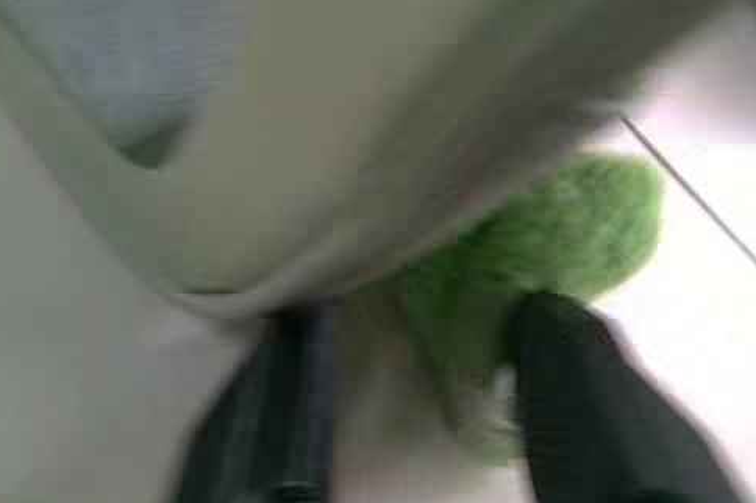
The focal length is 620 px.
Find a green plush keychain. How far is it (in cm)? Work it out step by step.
Pixel: (581, 228)
Edges: (440, 391), (601, 153)
Size in the image = sqrt((601 - 440)^2 + (391 - 153)^2) = 287 px
Real size: about 4.4 cm
Distance from the camera = focal length * real size / size in the image = 620 * 4.4 / 287 = 9.5 cm
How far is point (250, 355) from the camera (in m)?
0.070
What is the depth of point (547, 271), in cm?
8.7
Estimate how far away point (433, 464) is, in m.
0.098
